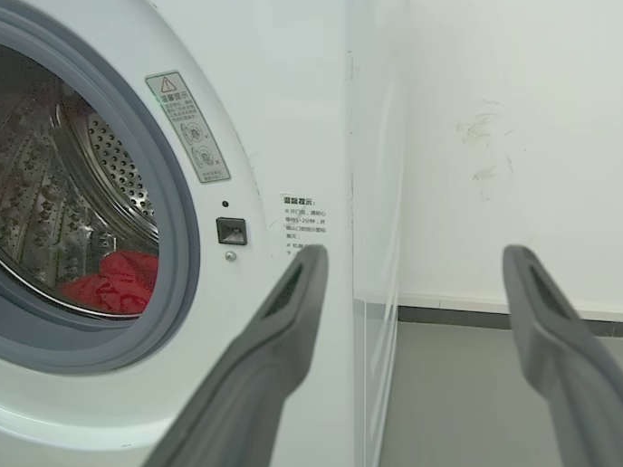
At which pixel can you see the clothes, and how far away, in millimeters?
(111, 283), 691 millimeters

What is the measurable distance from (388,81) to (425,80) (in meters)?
0.422

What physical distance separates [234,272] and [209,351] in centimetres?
9.1

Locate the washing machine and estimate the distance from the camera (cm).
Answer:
(265, 3), 28.0 cm

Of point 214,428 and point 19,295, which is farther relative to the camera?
point 19,295

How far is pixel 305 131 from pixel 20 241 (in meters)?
0.564

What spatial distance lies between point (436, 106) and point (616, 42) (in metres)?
0.345

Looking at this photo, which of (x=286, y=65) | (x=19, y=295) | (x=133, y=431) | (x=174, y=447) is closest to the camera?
(x=174, y=447)

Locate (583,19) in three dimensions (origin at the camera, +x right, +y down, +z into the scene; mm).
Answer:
(476, -384, 709)

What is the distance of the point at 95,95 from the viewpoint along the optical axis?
13.95 inches

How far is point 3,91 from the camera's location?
0.665 metres

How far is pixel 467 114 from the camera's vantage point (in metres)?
0.827

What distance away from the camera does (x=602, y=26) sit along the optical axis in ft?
2.307

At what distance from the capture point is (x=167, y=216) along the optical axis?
0.381m

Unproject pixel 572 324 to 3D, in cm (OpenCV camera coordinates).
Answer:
(4.8, 1.7, 7.6)

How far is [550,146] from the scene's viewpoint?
0.800m

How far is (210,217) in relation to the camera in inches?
14.81

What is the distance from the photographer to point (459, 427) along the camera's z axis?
28.92 inches

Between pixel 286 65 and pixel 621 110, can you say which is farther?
pixel 621 110
